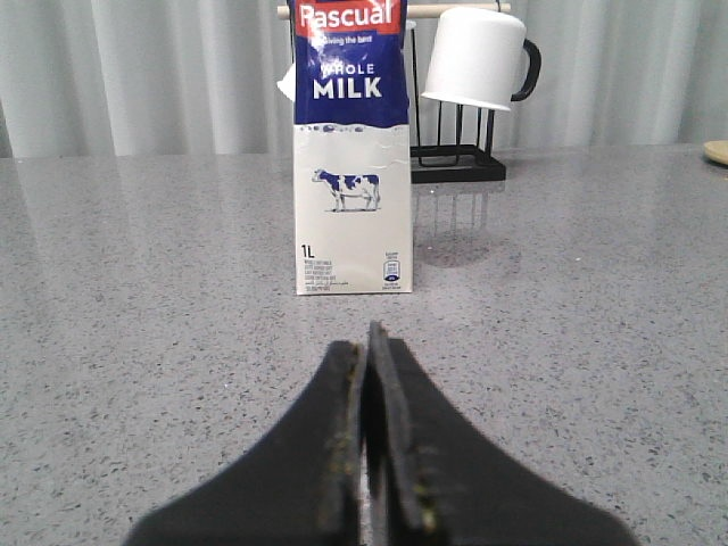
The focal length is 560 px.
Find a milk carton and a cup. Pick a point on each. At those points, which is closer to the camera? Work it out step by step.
Milk carton: at (353, 130), depth ≈ 30.9 cm
Cup: at (479, 42), depth ≈ 53.2 cm
Comparison: 30.9 < 53.2
Answer: milk carton
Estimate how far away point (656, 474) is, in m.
0.214
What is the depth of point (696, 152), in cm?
72.1
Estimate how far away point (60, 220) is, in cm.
50.9
